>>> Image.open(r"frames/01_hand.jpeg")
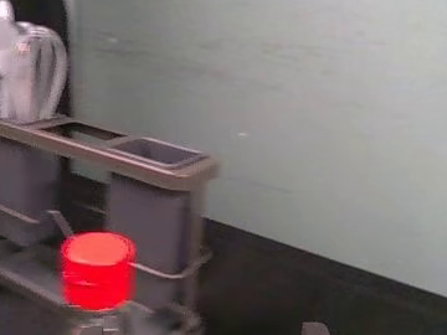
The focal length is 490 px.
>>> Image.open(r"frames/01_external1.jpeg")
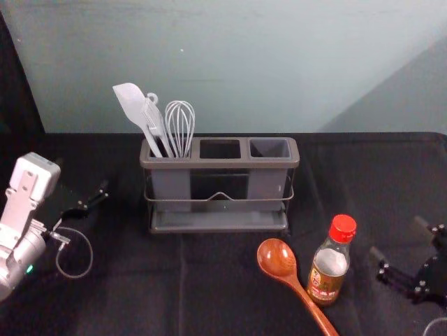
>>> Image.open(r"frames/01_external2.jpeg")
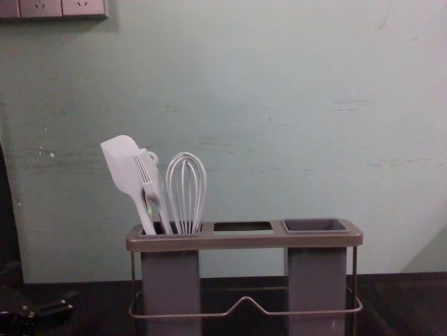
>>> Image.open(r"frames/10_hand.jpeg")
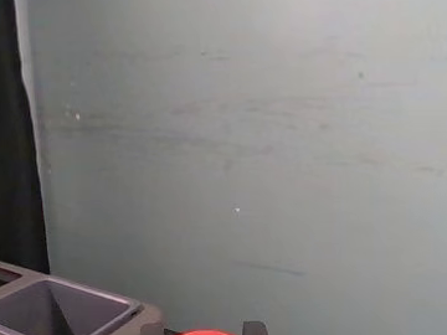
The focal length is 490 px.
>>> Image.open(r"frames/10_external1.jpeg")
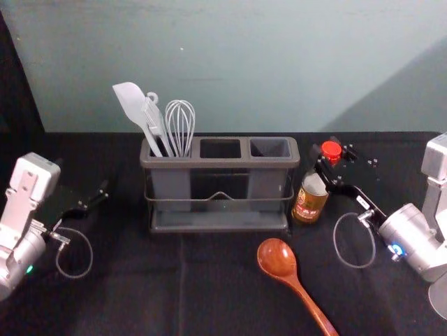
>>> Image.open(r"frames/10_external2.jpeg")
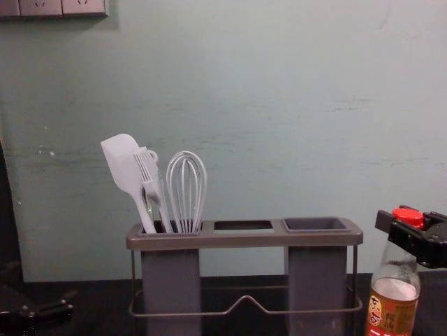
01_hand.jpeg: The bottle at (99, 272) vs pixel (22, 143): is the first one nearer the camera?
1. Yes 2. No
1
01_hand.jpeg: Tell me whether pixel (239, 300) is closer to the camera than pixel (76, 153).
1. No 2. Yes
1
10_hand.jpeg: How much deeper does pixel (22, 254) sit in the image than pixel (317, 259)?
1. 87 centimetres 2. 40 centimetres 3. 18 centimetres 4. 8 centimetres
3
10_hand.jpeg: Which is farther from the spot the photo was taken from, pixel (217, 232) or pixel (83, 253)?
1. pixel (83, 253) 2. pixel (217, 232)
1
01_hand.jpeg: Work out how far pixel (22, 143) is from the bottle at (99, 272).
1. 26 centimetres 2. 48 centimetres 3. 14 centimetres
1
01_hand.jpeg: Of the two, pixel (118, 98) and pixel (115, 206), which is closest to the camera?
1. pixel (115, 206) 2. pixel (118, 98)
1
